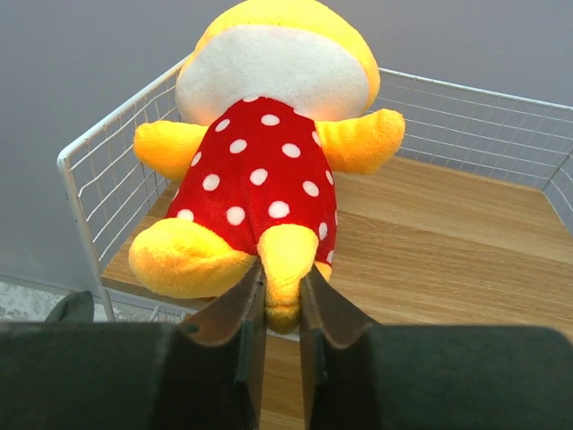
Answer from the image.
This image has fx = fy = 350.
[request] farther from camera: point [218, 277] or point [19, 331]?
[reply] point [218, 277]
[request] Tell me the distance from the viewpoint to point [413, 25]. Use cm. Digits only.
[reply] 30.3
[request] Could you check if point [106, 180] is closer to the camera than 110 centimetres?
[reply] yep
